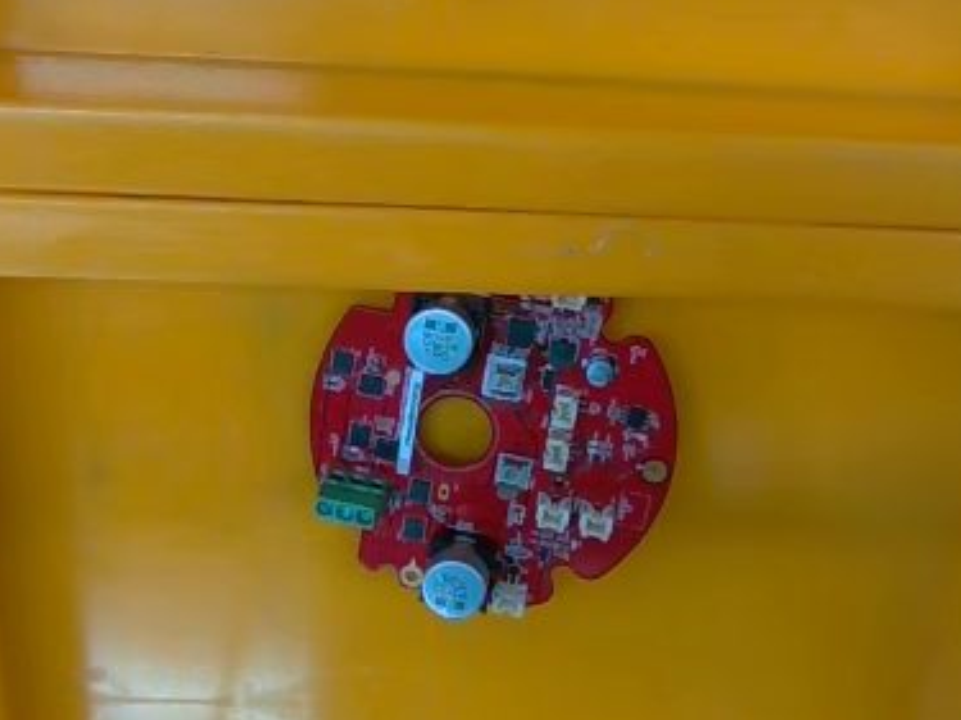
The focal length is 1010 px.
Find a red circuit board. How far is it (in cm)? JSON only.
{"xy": [621, 449], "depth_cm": 24.5}
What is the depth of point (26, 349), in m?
0.247
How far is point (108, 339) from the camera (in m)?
0.246
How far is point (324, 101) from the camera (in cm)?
19.2
